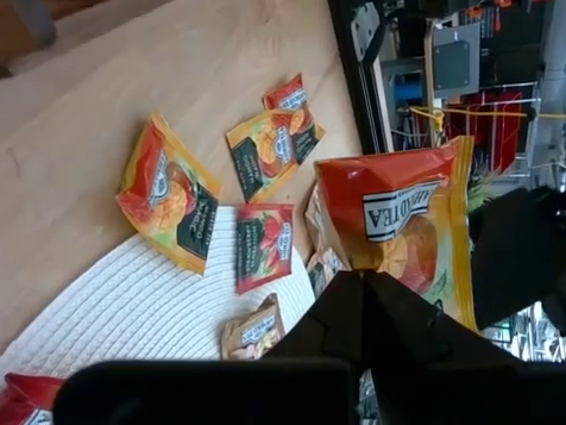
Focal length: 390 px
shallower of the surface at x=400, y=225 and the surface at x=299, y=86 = The surface at x=400, y=225
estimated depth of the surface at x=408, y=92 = 333.8 cm
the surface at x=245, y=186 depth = 29.1 cm
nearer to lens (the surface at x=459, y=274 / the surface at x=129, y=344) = The surface at x=459, y=274
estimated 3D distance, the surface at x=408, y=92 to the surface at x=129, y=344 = 354.4 cm
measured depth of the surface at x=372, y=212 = 10.1 cm
